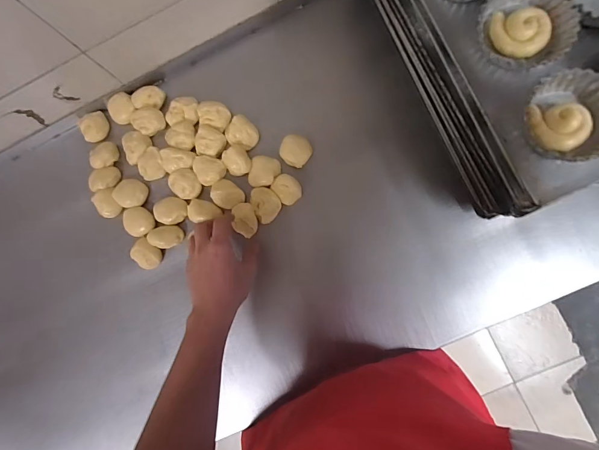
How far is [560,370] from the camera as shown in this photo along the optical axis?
1301mm

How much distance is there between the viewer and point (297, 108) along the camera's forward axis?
0.626 meters

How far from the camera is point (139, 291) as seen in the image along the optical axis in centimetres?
60.3

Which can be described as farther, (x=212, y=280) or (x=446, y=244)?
(x=446, y=244)

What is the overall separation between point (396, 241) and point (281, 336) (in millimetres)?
247

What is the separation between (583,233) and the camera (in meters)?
0.538

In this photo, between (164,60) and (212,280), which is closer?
(212,280)

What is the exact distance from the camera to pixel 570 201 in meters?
0.540

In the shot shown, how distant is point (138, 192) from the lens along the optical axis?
59.5cm

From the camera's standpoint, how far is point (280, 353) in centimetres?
57.3

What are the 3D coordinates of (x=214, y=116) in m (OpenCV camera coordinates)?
(-0.142, -0.180, 0.576)

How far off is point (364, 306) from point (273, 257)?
0.170 m

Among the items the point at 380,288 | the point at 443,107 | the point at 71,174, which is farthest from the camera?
the point at 71,174

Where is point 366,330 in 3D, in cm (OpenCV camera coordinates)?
(10.9, 17.3, 56.0)

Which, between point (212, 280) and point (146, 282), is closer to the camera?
point (212, 280)

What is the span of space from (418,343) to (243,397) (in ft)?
0.979

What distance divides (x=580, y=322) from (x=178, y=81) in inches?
61.87

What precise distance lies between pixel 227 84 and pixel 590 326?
5.071 feet

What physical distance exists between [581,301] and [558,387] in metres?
0.333

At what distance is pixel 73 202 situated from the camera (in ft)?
2.987

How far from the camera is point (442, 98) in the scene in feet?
1.623

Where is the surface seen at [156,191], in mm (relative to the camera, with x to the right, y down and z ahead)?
(-255, -60, 612)

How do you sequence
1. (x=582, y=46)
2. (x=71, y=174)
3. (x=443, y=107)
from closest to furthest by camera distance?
(x=582, y=46), (x=443, y=107), (x=71, y=174)
